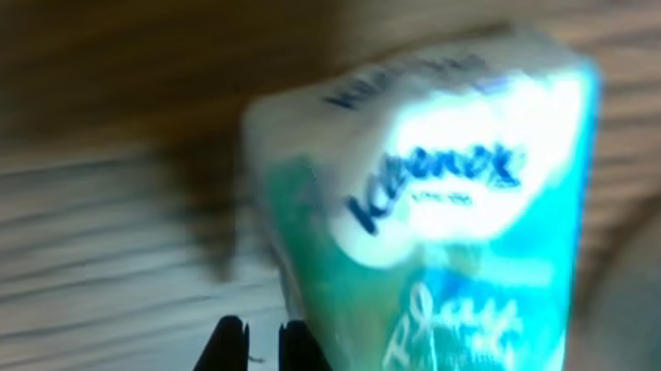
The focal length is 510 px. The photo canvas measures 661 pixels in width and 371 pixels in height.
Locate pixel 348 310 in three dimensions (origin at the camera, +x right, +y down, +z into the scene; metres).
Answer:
(0.003, 0.019, 0.081)

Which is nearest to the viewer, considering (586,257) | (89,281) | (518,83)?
(518,83)

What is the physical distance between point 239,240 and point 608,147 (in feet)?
0.266

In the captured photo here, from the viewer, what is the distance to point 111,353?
4.26 inches

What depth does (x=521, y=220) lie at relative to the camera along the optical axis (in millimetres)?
84

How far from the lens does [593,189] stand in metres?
0.119

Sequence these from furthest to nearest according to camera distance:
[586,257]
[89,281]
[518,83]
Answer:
[586,257]
[89,281]
[518,83]

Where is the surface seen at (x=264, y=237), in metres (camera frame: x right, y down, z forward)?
(-0.014, 0.011, 0.103)

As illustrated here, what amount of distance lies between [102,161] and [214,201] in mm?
22

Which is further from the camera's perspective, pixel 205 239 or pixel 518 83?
pixel 205 239

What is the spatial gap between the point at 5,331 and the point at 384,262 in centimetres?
7.9

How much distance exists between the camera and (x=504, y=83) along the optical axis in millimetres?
75

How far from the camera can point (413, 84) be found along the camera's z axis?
7.8 centimetres

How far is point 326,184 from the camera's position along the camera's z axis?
0.074 metres

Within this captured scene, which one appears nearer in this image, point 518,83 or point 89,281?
point 518,83

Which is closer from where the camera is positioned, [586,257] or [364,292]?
[364,292]

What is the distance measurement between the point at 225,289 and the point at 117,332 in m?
0.025

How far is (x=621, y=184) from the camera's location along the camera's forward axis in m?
0.121

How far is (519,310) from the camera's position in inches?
3.57

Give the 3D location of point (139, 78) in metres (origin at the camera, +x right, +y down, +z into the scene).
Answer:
(-0.032, -0.018, 0.080)

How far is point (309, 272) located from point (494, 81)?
0.130ft

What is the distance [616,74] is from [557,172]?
37 mm

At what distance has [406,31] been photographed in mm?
88
